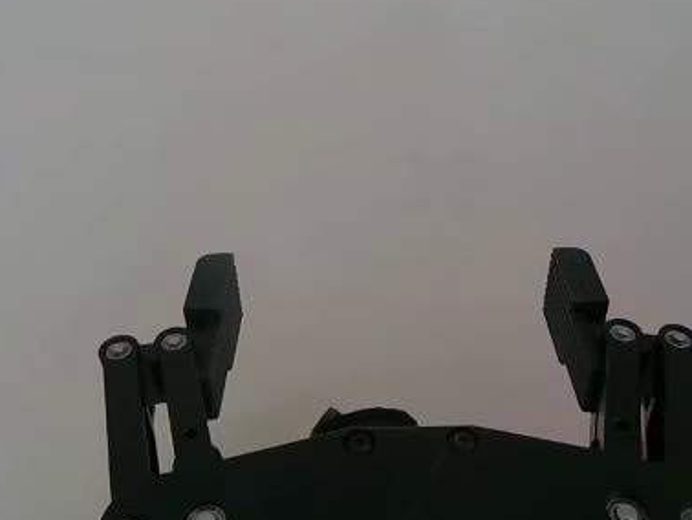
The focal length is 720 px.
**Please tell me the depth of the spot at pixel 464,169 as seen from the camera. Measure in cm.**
Around 36.8 centimeters.

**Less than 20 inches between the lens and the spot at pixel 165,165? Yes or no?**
Yes.

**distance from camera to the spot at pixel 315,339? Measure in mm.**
366 millimeters from the camera.

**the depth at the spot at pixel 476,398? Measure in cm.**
40.3 centimeters from the camera.

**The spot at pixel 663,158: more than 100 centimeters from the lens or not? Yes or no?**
No.

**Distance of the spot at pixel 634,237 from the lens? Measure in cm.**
About 41.9 centimeters.

